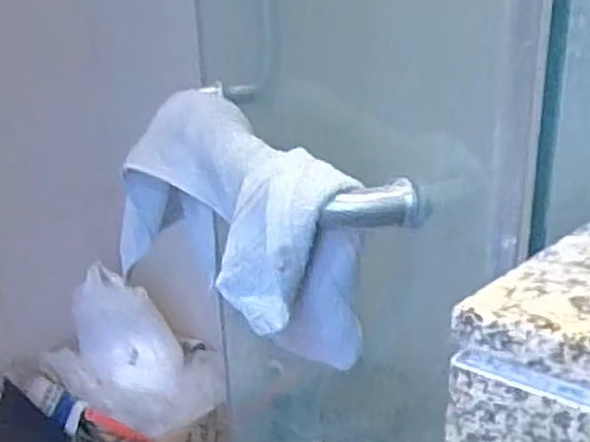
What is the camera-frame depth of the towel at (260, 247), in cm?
69.1
